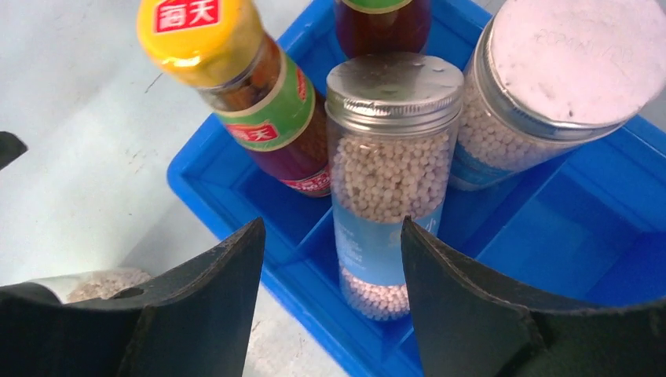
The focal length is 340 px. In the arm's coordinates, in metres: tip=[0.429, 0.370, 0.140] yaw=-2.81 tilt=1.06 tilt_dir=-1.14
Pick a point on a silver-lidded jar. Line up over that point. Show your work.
Silver-lidded jar: at (391, 177)
Going straight down, the gripper lands at: (341, 229)
Gap right in the image ≈ 0.026 m
Gap up in the image ≈ 0.022 m
Image right, in the arm's axes = (cos(yaw), sin(yaw)) = (cos(-2.81), sin(-2.81)) = (-0.946, -0.326)
Image up, in the arm's axes = (-sin(yaw), cos(yaw)) = (0.326, -0.946)
Move = gap right × image right + gap up × image up = 0.026 × (-0.946, -0.326) + 0.022 × (0.326, -0.946) = (-0.017, -0.029) m
Goal = tip + move = (0.429, 0.370) + (-0.017, -0.029) = (0.412, 0.341) m
Distance to move = √((-0.017)² + (-0.029)²) = 0.034 m
Lined up before the move (within 0.02 m)? 0.034 ≥ 0.02, so no
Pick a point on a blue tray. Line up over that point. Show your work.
Blue tray: at (192, 184)
Going straight down, the gripper lands at: (341, 229)
Gap right in the image ≈ -0.096 m
Gap up in the image ≈ 0.029 m
Image right, in the arm's axes = (cos(yaw), sin(yaw)) = (cos(-2.81), sin(-2.81)) = (-0.946, -0.326)
Image up, in the arm's axes = (-sin(yaw), cos(yaw)) = (0.326, -0.946)
Move = gap right × image right + gap up × image up = -0.096 × (-0.946, -0.326) + 0.029 × (0.326, -0.946) = (0.100, 0.004) m
Goal = tip + move = (0.429, 0.370) + (0.100, 0.004) = (0.529, 0.374) m
Distance to move = √(0.100² + 0.004²) = 0.100 m
Lined up before the move (within 0.02 m)? 0.100 ≥ 0.02, so no
